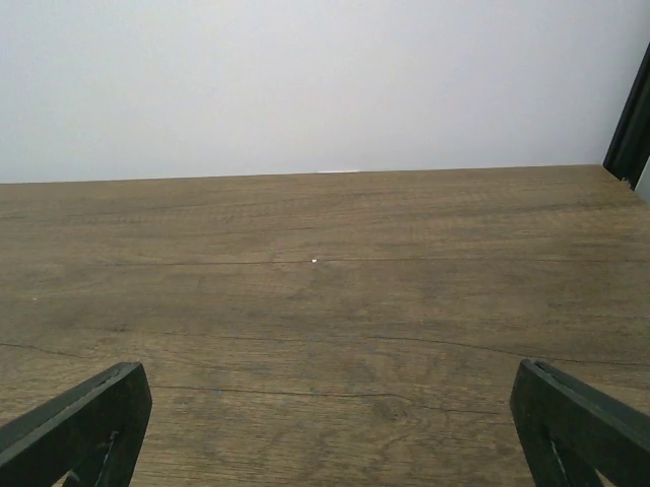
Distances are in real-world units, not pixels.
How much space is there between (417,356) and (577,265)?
15.9 cm

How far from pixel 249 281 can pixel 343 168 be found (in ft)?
0.79

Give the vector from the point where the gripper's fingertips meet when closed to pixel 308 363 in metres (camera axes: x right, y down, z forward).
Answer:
(-0.011, 0.039, 0.146)

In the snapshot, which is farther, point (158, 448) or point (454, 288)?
point (454, 288)

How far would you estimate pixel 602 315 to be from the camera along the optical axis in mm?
258

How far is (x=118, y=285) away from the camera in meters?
0.32

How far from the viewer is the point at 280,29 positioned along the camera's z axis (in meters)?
0.41

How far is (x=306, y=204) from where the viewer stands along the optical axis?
405mm

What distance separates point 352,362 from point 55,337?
0.21 m

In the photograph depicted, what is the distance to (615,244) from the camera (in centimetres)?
31.9

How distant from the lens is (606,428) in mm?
65

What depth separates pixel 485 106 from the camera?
0.44 m

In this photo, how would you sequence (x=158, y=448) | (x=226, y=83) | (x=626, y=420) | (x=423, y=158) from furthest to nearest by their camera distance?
1. (x=423, y=158)
2. (x=226, y=83)
3. (x=158, y=448)
4. (x=626, y=420)

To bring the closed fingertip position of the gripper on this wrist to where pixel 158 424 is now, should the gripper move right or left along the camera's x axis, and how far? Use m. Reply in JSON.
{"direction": "left", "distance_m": 0.091}

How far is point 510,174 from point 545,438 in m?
0.40

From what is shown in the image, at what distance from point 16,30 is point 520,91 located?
0.55 metres

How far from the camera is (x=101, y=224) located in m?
0.40

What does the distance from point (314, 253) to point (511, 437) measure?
0.19 metres

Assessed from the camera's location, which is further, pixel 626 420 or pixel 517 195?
pixel 517 195

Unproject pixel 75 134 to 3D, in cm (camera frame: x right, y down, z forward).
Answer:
(-30.7, -13.5, 48.7)

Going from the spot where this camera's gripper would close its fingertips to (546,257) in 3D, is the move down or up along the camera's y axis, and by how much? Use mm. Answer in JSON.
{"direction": "up", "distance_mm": 24}

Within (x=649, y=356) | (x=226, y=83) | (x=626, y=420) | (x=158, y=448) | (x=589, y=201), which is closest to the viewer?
(x=626, y=420)

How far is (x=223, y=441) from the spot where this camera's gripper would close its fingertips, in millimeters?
139

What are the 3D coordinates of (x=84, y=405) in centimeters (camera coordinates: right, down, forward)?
(-4.4, 3.0, 7.2)

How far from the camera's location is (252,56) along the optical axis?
0.42 meters

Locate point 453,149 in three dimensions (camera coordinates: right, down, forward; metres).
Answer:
(0.157, -0.113, 0.476)

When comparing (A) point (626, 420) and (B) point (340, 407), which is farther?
(B) point (340, 407)
